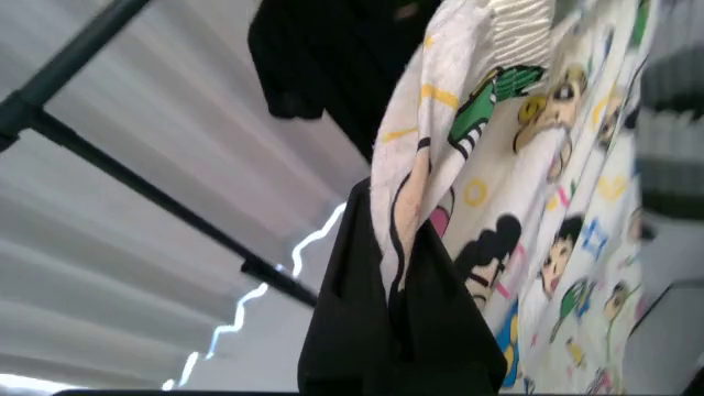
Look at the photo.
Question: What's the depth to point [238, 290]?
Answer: It's about 1577 mm away.

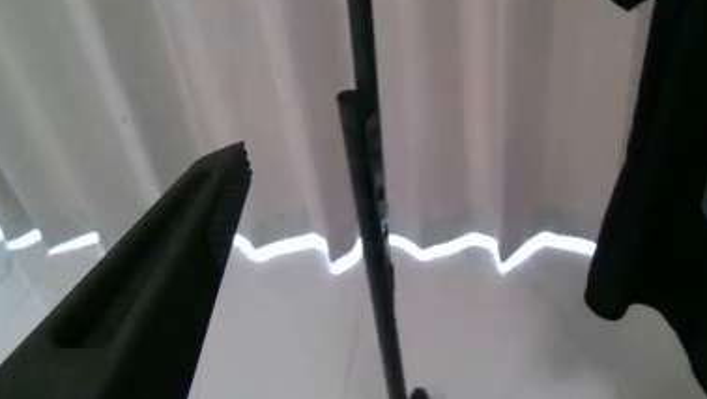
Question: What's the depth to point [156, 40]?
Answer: It's about 1239 mm away.

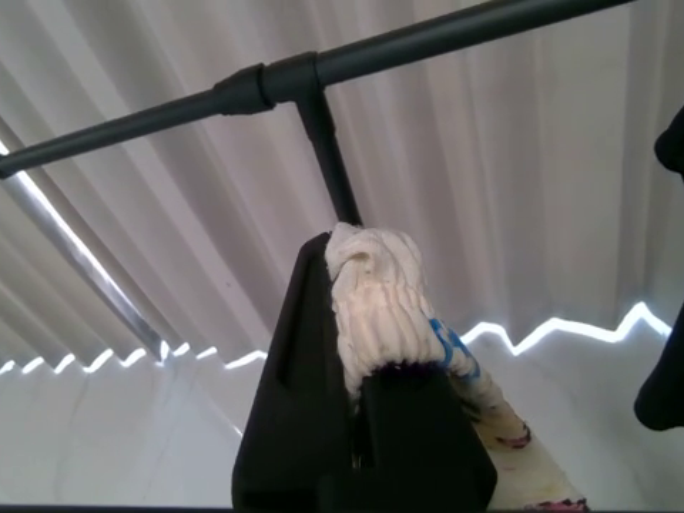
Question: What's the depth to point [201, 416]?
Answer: It's about 1493 mm away.

